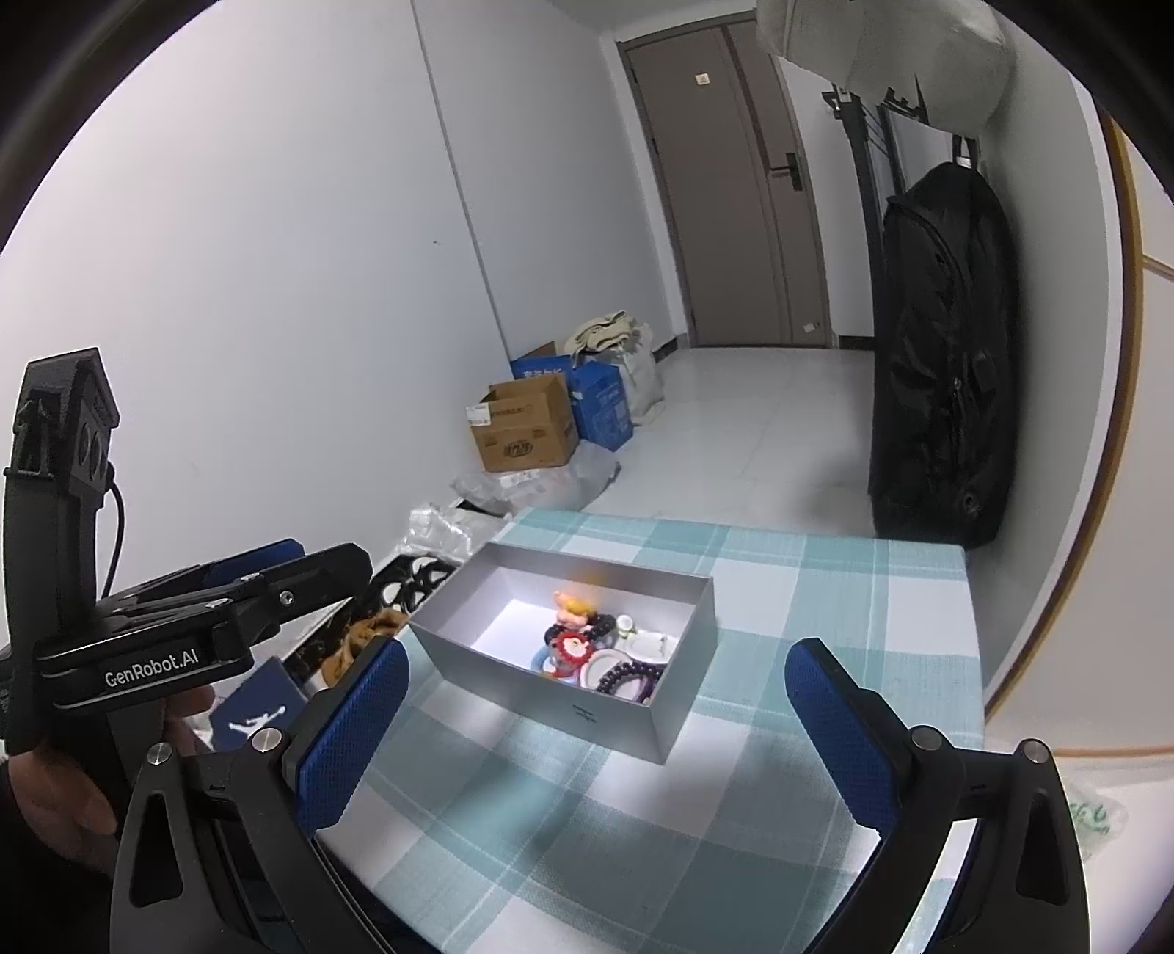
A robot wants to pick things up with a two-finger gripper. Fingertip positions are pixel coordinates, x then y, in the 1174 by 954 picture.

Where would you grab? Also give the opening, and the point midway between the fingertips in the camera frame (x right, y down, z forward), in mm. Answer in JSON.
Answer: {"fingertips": [[641, 685], [698, 746]], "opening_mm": 52, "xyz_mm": [36, 107, 217]}

